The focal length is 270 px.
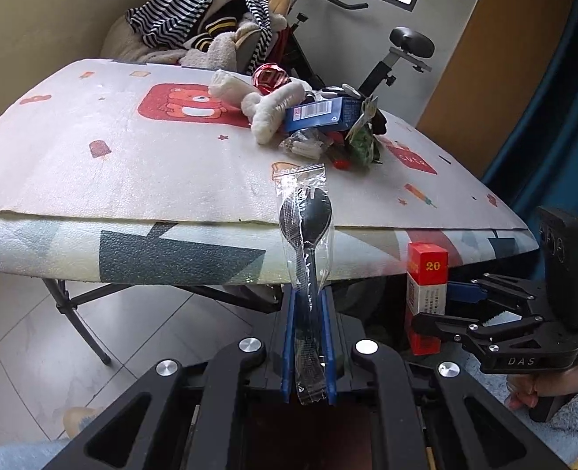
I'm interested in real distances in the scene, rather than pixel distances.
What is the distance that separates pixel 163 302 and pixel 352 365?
682mm

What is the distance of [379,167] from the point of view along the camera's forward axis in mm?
365

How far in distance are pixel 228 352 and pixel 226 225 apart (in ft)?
0.434

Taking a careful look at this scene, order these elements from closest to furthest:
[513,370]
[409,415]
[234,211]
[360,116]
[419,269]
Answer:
[409,415], [513,370], [419,269], [234,211], [360,116]

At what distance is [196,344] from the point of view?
23.50 inches

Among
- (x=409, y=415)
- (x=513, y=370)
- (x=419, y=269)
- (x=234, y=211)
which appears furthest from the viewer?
(x=234, y=211)

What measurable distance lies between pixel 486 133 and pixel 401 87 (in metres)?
0.676

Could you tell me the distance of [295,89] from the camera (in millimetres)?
321

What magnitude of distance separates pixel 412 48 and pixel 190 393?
121.3 cm

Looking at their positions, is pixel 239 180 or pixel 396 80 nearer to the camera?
pixel 239 180

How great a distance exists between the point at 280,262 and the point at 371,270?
0.081m

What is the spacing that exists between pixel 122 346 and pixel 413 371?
665 mm

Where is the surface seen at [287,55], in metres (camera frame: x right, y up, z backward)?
(-0.021, 0.847, -1.088)

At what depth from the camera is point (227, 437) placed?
0.146ft

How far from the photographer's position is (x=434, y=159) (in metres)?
0.507

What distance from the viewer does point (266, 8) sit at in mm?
704

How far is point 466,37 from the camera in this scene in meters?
0.529

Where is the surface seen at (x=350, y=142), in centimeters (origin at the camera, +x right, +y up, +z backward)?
(7.2, 10.9, -30.2)

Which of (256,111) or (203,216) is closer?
(203,216)

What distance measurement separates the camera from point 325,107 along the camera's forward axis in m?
0.291

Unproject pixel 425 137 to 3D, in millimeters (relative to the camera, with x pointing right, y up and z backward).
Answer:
(383, 274, -664)

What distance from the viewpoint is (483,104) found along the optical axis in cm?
61.0

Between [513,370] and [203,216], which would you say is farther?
[203,216]
